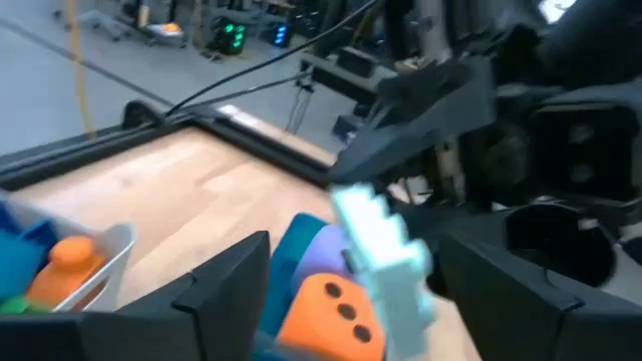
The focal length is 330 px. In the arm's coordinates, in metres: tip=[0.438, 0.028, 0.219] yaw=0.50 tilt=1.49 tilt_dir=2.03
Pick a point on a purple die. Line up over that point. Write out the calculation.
Purple die: pixel (322, 260)
Spot straight below the gripper: (353, 240)
Offset right in the image ≈ 0.040 m (measured parallel to the ground, though from here the point appears left of the landing spot)
Offset up in the image ≈ 0.164 m (measured parallel to the ground, though from here the point appears below the landing spot)
Image right, in the arm's axes = (cos(yaw), sin(yaw)) = (cos(0.50), sin(0.50)) = (0.878, 0.479)
Image up, in the arm's axes = (-sin(yaw), cos(yaw)) = (-0.479, 0.878)
Move = offset right * image right + offset up * image up = 0.040 * (0.878, 0.479) + 0.164 * (-0.479, 0.878) = (-0.043, 0.163) m
Target = tip + move = (0.438, 0.028) + (-0.043, 0.163) = (0.395, 0.191) m
Length of the move = sqrt((-0.043)^2 + 0.163^2) = 0.169 m
Already lined up (within 0.02 m)? 0.169 >= 0.02, so no
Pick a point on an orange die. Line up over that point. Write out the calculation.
Orange die: pixel (331, 327)
Spot straight below the gripper: (353, 240)
Offset right in the image ≈ 0.049 m (measured parallel to the ground, though from here the point appears left of the landing spot)
Offset up in the image ≈ 0.087 m (measured parallel to the ground, though from here the point appears below the landing spot)
Image right, in the arm's axes = (cos(yaw), sin(yaw)) = (cos(0.50), sin(0.50)) = (0.878, 0.479)
Image up, in the arm's axes = (-sin(yaw), cos(yaw)) = (-0.479, 0.878)
Move = offset right * image right + offset up * image up = 0.049 * (0.878, 0.479) + 0.087 * (-0.479, 0.878) = (0.001, 0.100) m
Target = tip + move = (0.438, 0.028) + (0.001, 0.100) = (0.439, 0.128) m
Length of the move = sqrt(0.001^2 + 0.100^2) = 0.100 m
Already lined up (within 0.02 m)? 0.100 >= 0.02, so no
